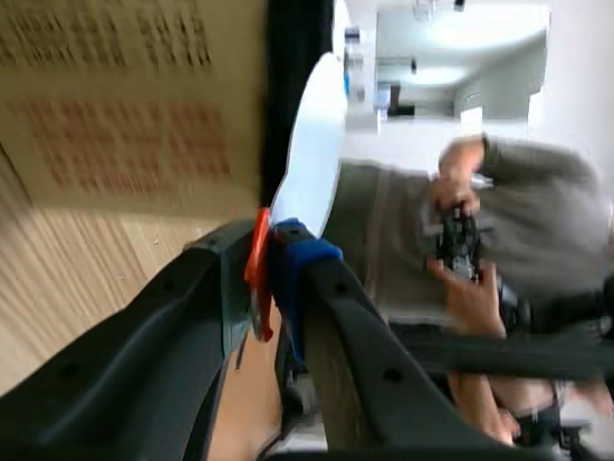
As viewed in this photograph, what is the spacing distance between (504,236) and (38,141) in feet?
3.029

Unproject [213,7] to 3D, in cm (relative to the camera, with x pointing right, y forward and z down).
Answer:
(-2.4, 11.1, -5.8)

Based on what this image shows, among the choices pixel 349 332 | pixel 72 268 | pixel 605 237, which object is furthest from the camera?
pixel 605 237

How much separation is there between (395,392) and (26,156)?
15.9 cm

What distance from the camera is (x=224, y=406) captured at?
433 mm

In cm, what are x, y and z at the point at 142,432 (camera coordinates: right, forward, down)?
(-2.5, 6.7, 3.1)

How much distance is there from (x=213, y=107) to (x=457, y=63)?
2.601m

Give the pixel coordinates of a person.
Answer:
[480,239]

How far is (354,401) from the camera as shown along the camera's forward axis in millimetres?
64

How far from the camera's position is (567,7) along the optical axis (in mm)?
2088

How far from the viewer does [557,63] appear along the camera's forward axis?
84.53 inches

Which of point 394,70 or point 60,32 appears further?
point 394,70

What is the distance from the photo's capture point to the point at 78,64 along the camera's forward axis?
12.9 cm

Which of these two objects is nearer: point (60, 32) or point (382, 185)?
point (60, 32)

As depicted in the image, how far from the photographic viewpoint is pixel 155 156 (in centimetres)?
14.7

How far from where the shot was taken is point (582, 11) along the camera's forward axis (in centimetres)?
208.1

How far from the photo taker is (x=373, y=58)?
234.1 cm

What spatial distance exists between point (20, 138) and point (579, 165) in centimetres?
100.8
